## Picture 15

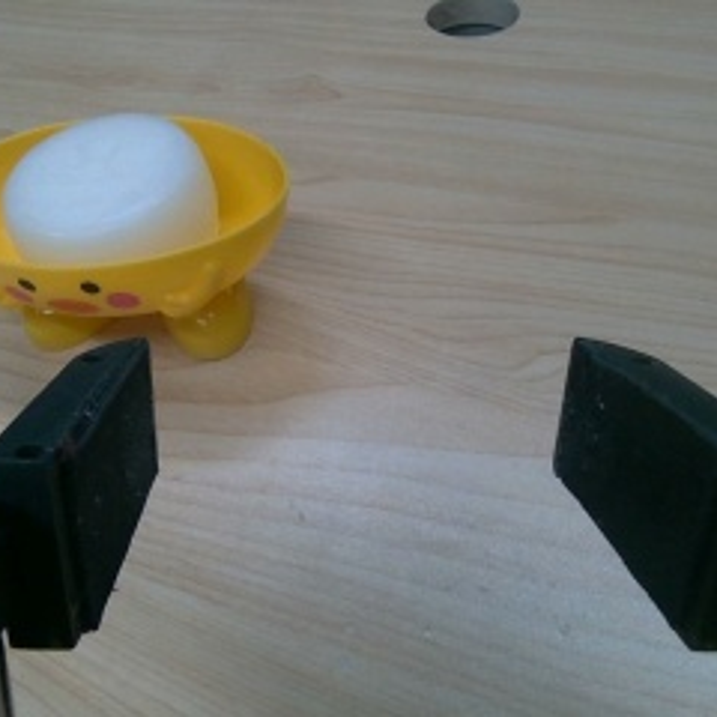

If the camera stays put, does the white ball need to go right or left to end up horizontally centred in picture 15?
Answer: right
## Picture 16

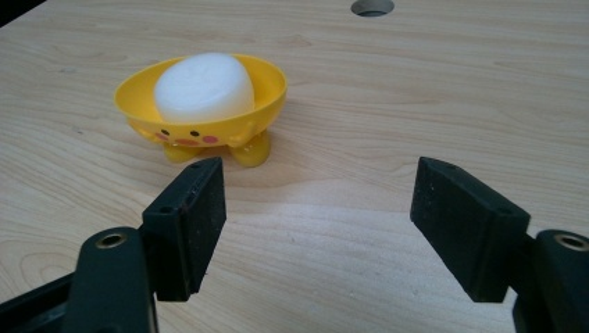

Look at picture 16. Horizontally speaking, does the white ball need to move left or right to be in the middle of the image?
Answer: right
